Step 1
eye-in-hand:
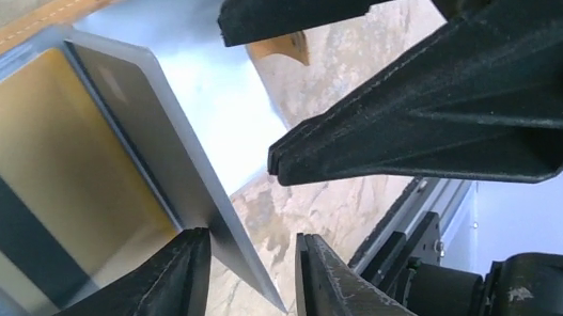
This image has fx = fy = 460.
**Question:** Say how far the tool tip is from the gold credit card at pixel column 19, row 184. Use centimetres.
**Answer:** around 6.9 cm

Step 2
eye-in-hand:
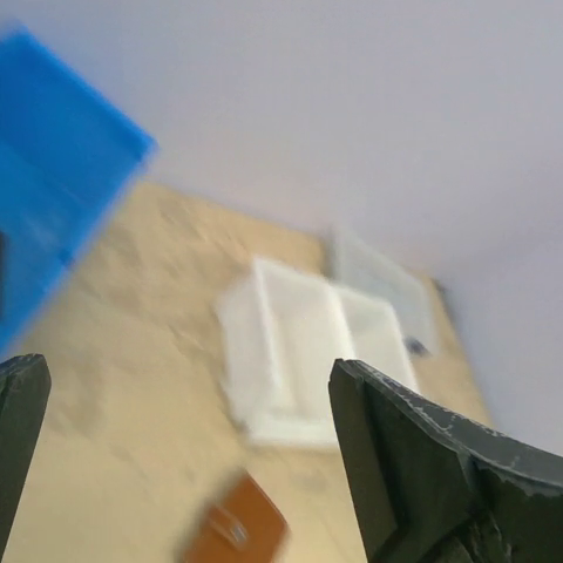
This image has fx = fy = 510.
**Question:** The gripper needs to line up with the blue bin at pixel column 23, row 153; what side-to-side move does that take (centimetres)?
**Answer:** left 17.8 cm

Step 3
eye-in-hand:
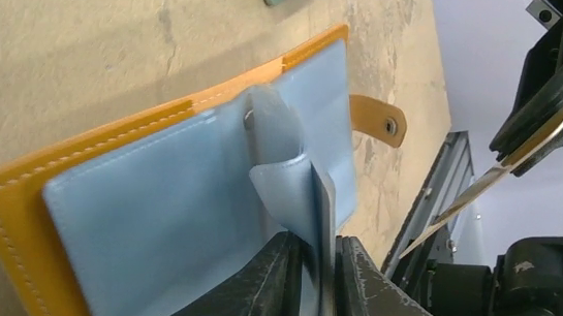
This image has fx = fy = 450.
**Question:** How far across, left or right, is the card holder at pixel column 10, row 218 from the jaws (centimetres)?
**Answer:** left 6.5 cm

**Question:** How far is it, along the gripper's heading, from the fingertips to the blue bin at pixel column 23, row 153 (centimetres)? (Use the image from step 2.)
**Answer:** around 34.4 cm

